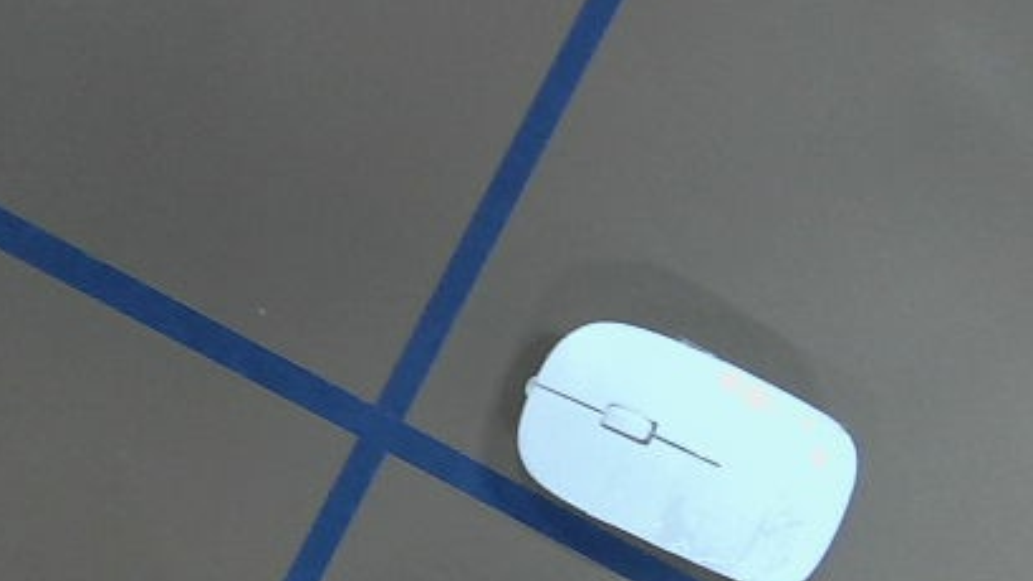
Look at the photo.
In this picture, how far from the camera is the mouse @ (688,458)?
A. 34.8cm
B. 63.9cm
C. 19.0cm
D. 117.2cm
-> A
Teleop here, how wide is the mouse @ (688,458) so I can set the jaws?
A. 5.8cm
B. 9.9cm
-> A
